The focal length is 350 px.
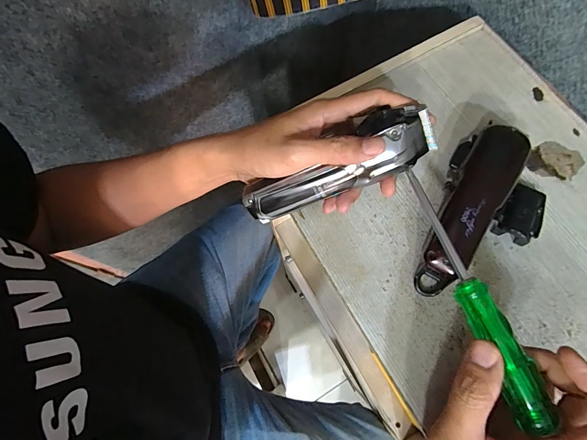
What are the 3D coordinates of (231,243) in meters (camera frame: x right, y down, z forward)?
(-0.117, 0.044, 0.672)

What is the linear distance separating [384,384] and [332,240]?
321 millimetres

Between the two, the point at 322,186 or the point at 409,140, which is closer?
the point at 409,140

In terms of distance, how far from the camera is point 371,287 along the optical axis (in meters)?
0.310

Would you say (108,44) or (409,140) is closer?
(409,140)

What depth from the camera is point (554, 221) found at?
0.318 metres

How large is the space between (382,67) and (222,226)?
16.92 inches

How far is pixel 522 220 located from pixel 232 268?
0.482m

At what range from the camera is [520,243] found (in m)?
0.308

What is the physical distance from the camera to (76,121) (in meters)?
0.519

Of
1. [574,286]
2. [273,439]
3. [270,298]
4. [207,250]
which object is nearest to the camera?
[574,286]

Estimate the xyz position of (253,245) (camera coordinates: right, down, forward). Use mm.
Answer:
(-78, 50, 691)

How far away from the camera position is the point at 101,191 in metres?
0.365

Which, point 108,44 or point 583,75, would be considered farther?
point 108,44

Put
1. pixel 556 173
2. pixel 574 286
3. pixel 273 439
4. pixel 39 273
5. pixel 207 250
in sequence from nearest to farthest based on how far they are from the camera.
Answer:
1. pixel 39 273
2. pixel 574 286
3. pixel 556 173
4. pixel 273 439
5. pixel 207 250

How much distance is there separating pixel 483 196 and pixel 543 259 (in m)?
0.089

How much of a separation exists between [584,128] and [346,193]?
0.841 feet

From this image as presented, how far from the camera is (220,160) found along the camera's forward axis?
0.311 metres

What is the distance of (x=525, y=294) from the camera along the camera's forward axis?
30.1 centimetres

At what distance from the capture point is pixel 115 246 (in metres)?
0.901

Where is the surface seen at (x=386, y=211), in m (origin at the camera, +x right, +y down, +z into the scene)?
(0.088, -0.008, 0.331)

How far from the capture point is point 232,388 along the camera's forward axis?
0.571 meters

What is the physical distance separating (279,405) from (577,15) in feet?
2.143
